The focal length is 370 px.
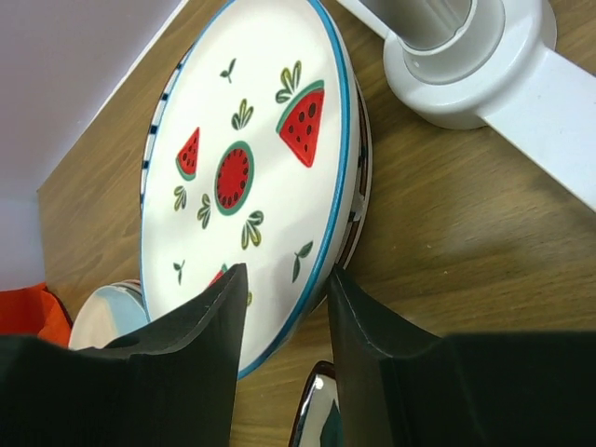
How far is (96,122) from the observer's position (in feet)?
1.297

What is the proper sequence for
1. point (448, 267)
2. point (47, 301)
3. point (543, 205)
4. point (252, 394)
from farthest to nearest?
1. point (47, 301)
2. point (252, 394)
3. point (448, 267)
4. point (543, 205)

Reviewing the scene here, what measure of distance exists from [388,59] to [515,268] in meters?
0.098

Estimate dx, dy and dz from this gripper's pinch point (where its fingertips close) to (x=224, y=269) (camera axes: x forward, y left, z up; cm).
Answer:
(5.9, 3.7, -0.5)

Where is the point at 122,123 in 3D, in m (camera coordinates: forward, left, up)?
(0.357, 0.175, 0.100)

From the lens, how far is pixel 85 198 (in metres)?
0.409

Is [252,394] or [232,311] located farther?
[252,394]

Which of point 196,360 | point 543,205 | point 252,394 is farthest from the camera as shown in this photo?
point 252,394

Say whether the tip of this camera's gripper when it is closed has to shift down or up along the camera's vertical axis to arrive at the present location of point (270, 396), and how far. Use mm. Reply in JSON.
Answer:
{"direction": "down", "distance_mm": 84}

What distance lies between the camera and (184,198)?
9.56 inches

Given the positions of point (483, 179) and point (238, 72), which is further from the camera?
point (238, 72)

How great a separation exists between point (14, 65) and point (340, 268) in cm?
36.4

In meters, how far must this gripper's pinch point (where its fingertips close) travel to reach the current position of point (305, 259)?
0.016

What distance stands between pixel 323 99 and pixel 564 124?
0.089 meters

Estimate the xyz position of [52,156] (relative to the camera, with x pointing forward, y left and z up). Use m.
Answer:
(0.460, 0.316, 0.087)

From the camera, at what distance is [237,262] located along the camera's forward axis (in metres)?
0.201

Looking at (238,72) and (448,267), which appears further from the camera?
(238,72)

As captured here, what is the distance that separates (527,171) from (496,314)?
0.058 m

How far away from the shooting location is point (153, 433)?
62 millimetres

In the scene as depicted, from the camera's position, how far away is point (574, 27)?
13.3 centimetres

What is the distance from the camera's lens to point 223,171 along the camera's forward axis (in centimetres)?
21.8

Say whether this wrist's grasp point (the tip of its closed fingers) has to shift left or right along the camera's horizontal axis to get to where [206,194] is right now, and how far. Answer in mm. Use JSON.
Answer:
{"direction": "left", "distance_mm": 53}

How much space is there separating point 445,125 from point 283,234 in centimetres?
8.7

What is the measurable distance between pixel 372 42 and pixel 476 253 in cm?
11.6

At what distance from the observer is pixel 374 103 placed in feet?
0.603

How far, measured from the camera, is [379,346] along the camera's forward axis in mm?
68

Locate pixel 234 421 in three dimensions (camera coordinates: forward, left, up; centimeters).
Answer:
(24.2, 4.4, -13.1)
